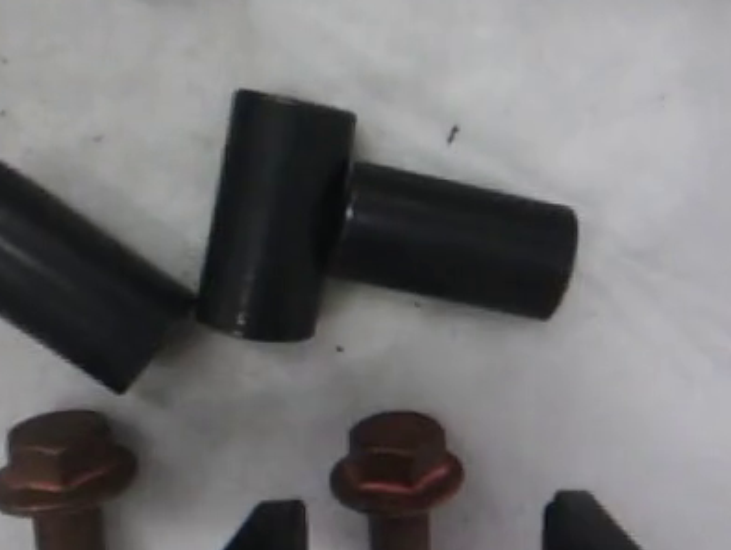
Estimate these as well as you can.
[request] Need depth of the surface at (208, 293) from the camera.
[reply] 12.6 cm
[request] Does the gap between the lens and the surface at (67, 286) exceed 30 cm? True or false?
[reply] False
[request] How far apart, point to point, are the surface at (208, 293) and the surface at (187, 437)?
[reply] 3.0 cm
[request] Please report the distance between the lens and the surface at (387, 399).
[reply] 14.4 cm
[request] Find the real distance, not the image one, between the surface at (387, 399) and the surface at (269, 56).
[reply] 5.5 cm
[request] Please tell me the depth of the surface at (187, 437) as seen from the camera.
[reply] 14.4 cm
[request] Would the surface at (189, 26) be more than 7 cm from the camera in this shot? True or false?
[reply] True
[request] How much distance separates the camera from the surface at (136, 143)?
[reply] 13.4 cm
